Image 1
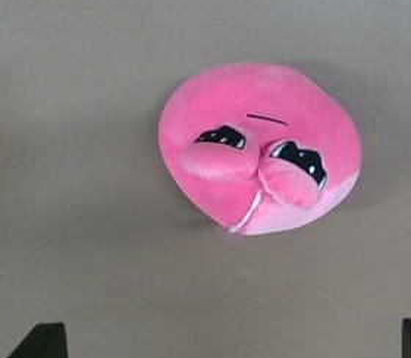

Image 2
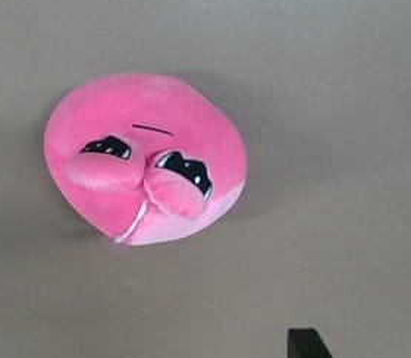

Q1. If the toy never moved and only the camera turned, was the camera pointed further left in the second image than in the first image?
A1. No

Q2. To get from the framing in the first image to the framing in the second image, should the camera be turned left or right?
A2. Right

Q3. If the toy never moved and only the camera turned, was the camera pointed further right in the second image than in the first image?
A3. Yes

